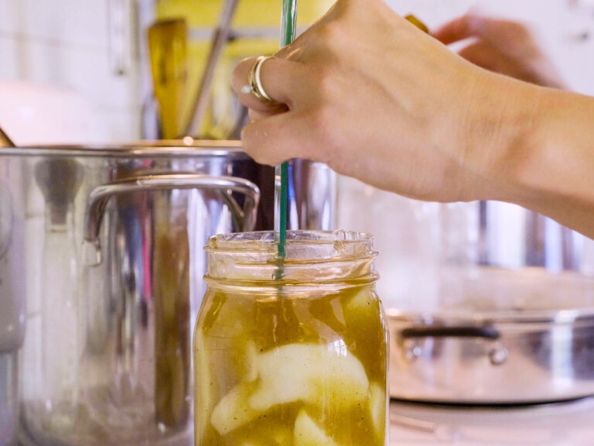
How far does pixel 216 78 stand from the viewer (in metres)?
1.77

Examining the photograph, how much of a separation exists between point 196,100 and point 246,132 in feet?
1.80

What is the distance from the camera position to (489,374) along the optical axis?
0.58 metres

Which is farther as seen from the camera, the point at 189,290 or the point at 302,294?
the point at 189,290

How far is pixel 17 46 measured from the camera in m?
0.85

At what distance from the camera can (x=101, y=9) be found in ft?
4.08

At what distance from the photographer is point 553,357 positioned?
580mm

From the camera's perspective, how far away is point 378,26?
340 millimetres

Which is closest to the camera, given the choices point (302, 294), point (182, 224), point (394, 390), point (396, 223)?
point (302, 294)

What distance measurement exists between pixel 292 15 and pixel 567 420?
1.40 feet

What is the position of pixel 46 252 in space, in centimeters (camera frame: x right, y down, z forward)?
(-13, 2, 39)

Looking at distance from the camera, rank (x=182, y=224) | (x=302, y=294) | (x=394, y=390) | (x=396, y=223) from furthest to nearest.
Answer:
(x=396, y=223) → (x=394, y=390) → (x=182, y=224) → (x=302, y=294)

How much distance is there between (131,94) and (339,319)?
4.38 feet

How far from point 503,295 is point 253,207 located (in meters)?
0.53

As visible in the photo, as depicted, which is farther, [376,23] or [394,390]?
[394,390]

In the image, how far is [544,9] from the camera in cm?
200

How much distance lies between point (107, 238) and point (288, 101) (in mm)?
124

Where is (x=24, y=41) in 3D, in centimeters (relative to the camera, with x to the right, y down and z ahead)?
(-33, -22, 87)

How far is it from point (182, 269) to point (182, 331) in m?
0.03

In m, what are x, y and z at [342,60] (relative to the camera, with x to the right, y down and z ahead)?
(0.02, -0.07, 0.33)

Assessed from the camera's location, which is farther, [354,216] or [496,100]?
[354,216]

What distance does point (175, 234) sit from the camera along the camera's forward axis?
39 centimetres

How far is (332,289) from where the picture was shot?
311 millimetres
